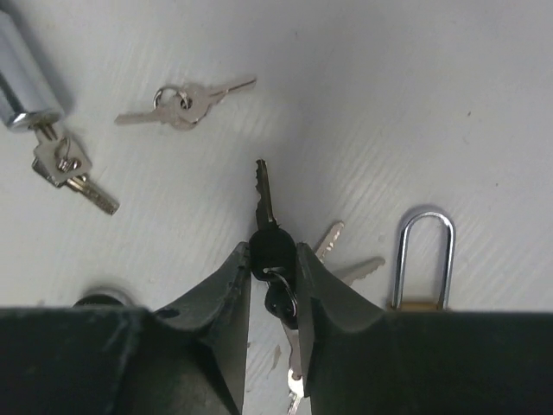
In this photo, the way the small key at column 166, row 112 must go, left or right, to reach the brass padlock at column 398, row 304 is right.
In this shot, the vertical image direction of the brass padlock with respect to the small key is down.
